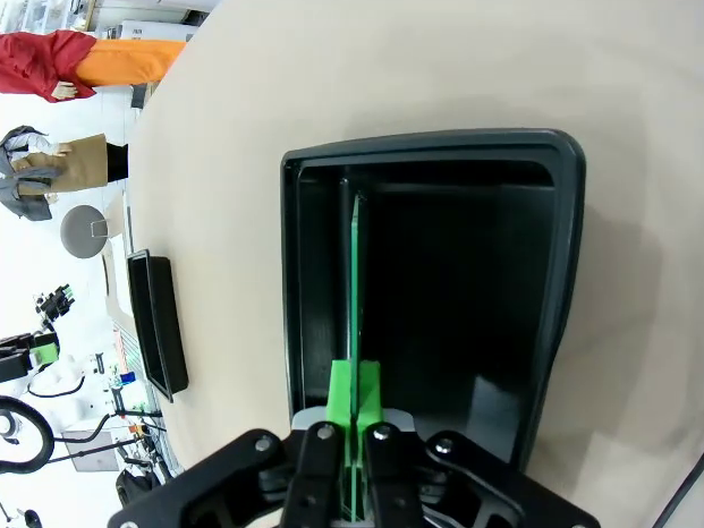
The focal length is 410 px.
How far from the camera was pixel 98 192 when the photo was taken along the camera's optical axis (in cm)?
250.2

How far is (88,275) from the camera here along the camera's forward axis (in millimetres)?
2404

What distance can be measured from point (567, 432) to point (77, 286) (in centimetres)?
297.0

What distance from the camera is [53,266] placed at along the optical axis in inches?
88.67

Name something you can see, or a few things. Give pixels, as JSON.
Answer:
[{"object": "board", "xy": [355, 287]}]

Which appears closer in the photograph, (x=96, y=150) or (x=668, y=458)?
(x=668, y=458)

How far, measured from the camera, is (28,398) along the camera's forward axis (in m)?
1.74

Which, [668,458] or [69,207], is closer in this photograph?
[668,458]

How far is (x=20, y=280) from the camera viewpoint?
2.09m

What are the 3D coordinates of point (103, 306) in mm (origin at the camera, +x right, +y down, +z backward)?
(-1725, 286, -2449)

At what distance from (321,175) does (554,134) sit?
0.12m

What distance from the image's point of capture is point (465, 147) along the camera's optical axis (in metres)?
0.12

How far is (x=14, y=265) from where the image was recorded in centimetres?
206.5

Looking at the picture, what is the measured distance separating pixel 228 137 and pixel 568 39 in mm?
259

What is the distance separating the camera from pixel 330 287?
20.5 cm

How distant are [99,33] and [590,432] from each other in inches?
122.21

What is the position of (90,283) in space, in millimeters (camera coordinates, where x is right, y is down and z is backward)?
(-1811, 126, -2404)

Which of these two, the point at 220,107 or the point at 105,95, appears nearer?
the point at 220,107
